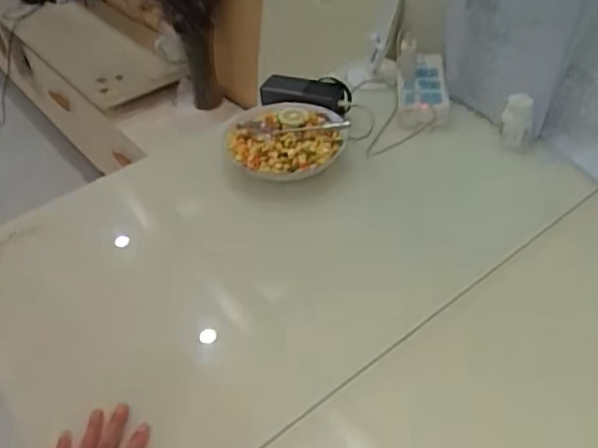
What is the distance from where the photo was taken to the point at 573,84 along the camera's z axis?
785mm

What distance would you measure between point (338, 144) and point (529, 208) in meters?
0.318

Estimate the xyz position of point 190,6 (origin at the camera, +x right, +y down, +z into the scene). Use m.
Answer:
(-0.406, -0.817, 2.231)

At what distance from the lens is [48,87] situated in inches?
105.88

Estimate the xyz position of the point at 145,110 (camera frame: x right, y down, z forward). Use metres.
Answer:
(-0.533, -0.394, 2.062)

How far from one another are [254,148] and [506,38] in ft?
1.281

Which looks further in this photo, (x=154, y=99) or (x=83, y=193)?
(x=154, y=99)

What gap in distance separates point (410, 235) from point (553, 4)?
444mm

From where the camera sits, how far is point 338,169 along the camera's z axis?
89.4 centimetres

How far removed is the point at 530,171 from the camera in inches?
35.20

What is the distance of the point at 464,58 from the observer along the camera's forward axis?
904 mm

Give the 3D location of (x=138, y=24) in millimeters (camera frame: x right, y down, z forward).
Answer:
(-712, -886, 2639)

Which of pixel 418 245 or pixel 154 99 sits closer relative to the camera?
pixel 418 245

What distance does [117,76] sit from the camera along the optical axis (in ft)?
6.639

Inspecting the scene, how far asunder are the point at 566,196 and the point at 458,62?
262mm

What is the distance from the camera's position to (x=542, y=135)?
0.856 meters

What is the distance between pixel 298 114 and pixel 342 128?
73 mm

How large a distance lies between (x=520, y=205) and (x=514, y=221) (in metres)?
0.033

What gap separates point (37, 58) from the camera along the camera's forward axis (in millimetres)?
2619

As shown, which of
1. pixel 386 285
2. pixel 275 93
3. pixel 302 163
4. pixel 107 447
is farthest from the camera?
pixel 386 285

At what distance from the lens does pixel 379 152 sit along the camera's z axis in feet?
2.778

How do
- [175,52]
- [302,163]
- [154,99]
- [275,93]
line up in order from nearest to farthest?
[302,163]
[275,93]
[154,99]
[175,52]

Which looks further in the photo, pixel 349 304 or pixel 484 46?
pixel 349 304
